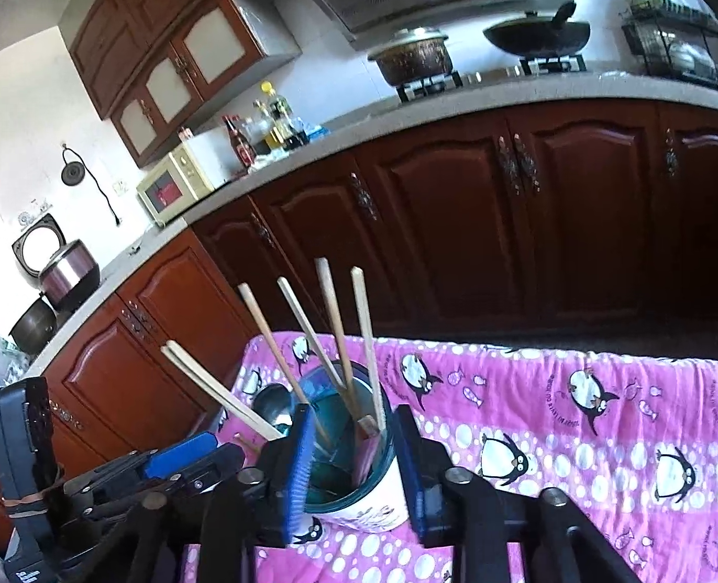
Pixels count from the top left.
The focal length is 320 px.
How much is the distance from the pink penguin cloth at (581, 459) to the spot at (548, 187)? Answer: 645 millimeters
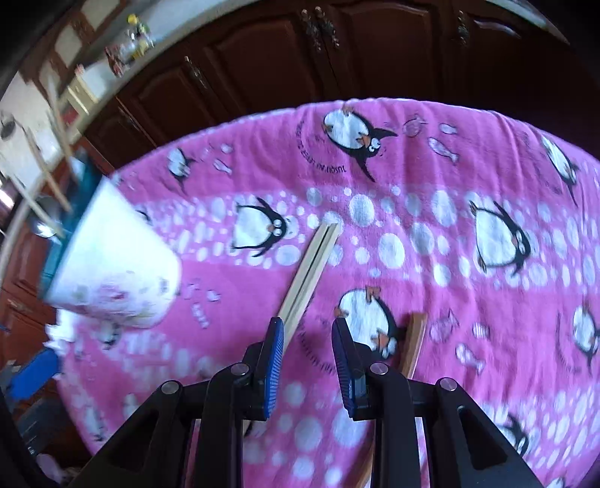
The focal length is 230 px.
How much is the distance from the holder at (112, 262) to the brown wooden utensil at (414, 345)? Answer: 202 millimeters
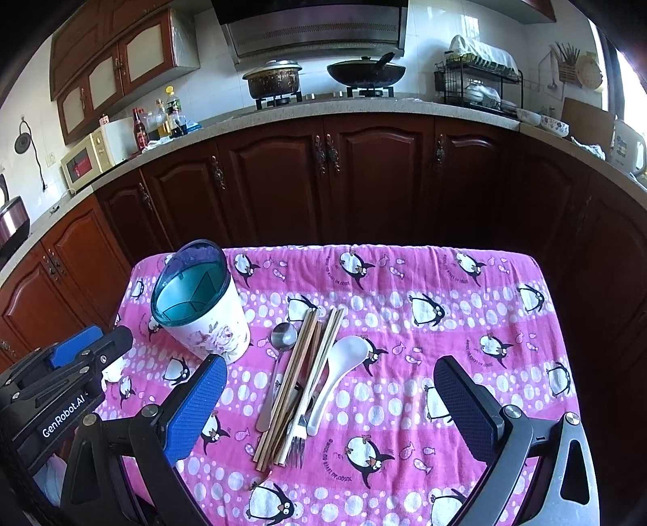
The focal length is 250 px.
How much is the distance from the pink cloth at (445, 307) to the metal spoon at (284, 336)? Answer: 241 millimeters
